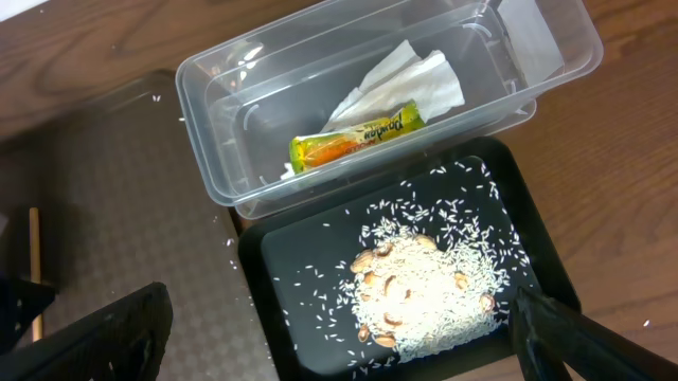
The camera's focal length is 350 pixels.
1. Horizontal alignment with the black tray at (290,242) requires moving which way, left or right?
Left
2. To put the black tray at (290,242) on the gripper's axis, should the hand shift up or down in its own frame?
Down
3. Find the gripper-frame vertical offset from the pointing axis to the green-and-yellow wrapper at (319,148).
Down 3.0 cm
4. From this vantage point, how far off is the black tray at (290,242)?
About 35.6 cm
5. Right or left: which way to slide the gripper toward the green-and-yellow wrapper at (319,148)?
Left
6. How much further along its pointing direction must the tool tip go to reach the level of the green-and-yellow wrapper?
About 24.4 cm
